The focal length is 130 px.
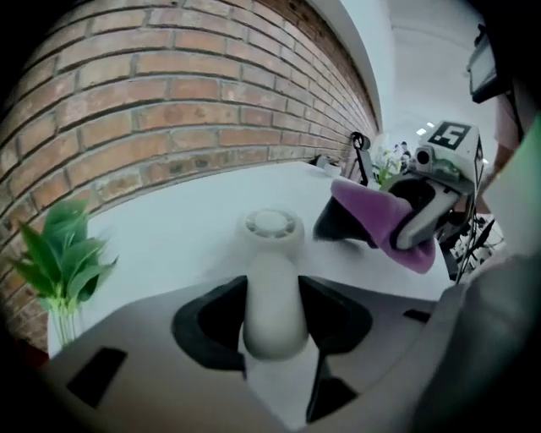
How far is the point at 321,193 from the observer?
0.307 m

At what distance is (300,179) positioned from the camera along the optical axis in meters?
0.363

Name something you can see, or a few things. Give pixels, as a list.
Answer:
- white fan [270,253]

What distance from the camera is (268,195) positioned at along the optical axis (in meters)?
0.268

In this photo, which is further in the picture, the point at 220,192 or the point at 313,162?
the point at 313,162

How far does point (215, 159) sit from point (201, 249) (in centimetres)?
25.8

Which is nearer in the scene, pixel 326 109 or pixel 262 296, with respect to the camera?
pixel 262 296

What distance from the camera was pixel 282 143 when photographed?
0.442 m

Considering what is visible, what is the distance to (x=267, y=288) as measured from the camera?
3.13 inches

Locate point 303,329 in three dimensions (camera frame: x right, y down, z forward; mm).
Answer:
(21, 74, 64)

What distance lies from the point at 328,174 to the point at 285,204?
0.276 metres

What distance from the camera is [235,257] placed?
142 mm

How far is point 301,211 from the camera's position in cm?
23.5

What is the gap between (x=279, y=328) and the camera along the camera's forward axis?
0.198ft

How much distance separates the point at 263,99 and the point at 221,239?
0.395 m

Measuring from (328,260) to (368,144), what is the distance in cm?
129.9

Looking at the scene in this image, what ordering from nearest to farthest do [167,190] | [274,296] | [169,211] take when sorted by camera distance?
[274,296] < [169,211] < [167,190]

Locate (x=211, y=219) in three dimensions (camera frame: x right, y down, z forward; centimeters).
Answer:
(-9.3, 0.8, 18.8)
